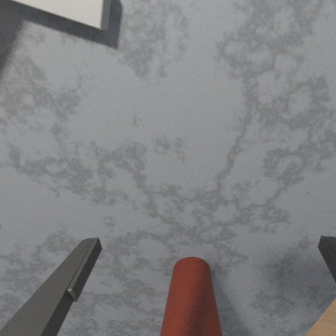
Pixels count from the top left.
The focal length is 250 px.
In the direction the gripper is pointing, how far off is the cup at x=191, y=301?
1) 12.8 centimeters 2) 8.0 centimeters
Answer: 2
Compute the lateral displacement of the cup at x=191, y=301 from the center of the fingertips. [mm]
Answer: Left: 16 millimeters
